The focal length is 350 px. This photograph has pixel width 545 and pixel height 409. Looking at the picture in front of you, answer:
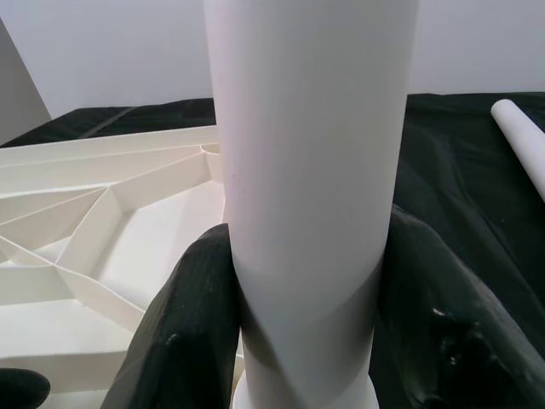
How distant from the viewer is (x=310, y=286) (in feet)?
0.217

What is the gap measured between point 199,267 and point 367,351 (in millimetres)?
46

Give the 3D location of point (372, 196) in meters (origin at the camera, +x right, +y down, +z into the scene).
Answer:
(0.018, -0.001, 0.063)

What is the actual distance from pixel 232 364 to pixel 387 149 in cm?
5.2

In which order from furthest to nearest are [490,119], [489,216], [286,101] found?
[490,119]
[489,216]
[286,101]

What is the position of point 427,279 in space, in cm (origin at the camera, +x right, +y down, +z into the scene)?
(2.7, 1.4, 6.0)

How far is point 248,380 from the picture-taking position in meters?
0.090

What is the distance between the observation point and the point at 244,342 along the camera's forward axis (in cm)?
8.3

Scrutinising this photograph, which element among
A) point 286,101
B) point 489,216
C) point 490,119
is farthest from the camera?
point 490,119

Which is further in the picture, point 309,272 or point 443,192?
point 443,192

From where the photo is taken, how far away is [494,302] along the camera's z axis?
6.0 cm

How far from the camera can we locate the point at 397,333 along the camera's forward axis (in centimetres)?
6.8

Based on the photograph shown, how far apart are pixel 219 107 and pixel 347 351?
58mm

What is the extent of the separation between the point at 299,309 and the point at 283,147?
33 millimetres

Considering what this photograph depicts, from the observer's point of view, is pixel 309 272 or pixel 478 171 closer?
pixel 309 272

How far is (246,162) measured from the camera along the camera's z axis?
2.45 inches

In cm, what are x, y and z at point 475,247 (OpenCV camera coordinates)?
(17.4, 4.0, 29.5)

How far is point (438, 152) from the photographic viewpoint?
0.458m

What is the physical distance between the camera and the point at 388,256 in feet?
0.237

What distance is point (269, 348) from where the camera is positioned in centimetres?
7.6

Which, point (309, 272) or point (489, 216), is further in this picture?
point (489, 216)

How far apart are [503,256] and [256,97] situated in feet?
1.015

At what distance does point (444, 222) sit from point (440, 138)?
0.214 m
